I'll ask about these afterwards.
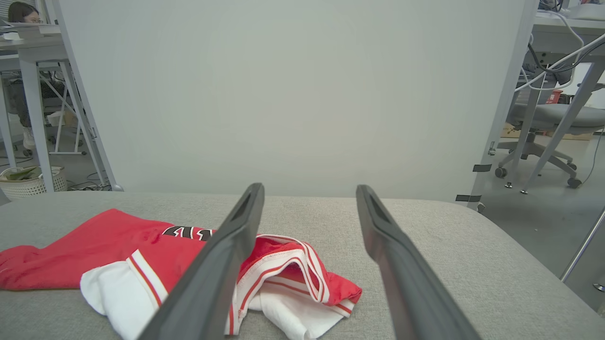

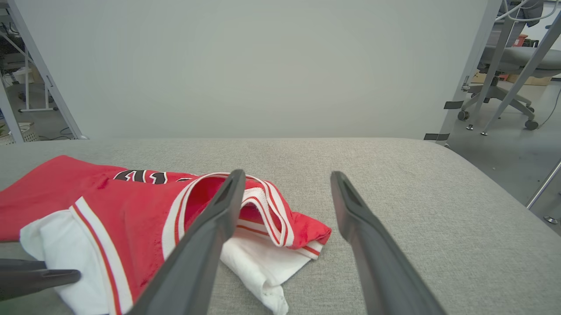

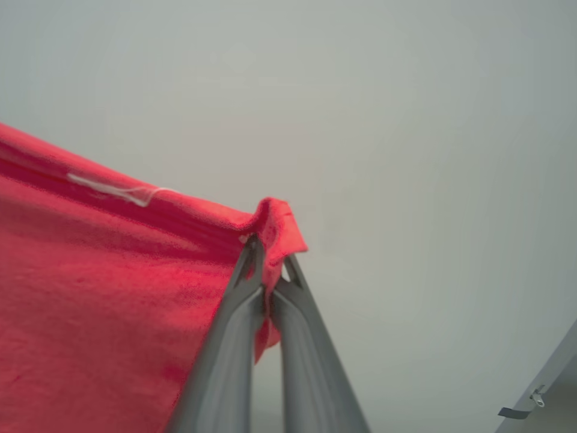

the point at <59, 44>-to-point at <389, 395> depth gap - 16.0 cm
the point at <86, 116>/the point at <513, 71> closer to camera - the point at <513, 71>
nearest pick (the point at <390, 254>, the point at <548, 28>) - the point at <548, 28>
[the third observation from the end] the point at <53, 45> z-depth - 78.5 cm
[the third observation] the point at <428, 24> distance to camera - 29.2 cm
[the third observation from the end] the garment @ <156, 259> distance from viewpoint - 28.5 cm
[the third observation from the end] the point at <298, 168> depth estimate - 68.8 cm
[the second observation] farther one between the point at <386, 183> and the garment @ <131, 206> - the point at <386, 183>
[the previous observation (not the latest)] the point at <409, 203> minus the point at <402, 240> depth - 4.8 cm
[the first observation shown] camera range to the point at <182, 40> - 59.2 cm
